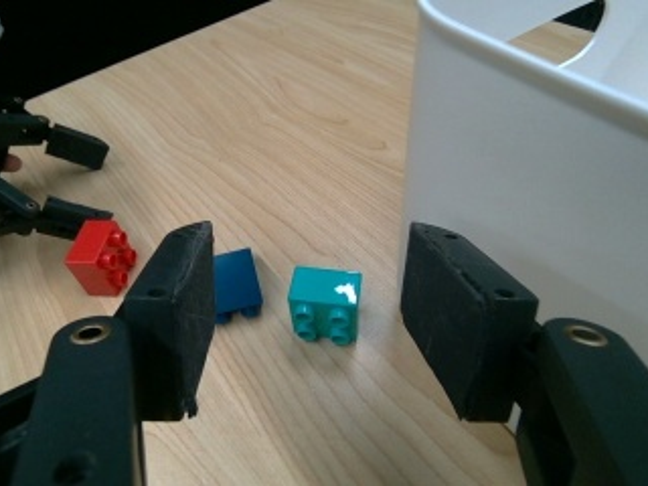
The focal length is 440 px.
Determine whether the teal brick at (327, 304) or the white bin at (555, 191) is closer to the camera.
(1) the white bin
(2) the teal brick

1

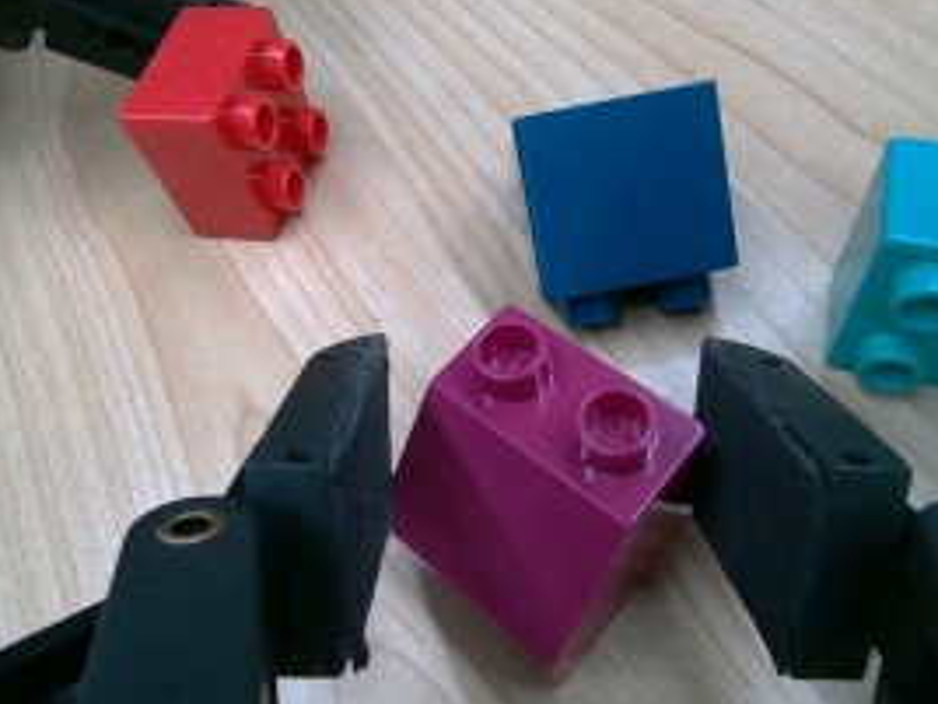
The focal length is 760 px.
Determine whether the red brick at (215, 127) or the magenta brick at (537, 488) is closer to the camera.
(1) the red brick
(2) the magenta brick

2

